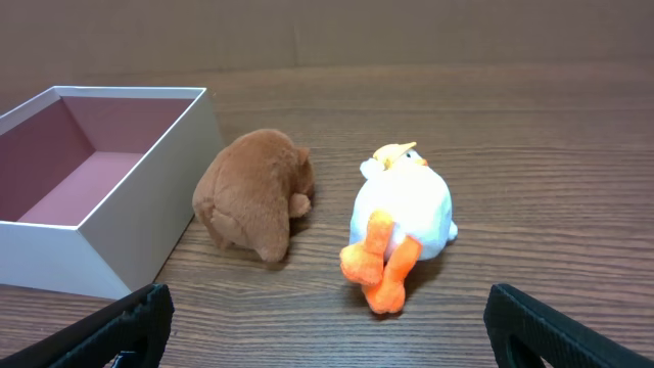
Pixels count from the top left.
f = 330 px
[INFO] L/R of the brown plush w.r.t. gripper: left
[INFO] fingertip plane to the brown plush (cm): 15.7
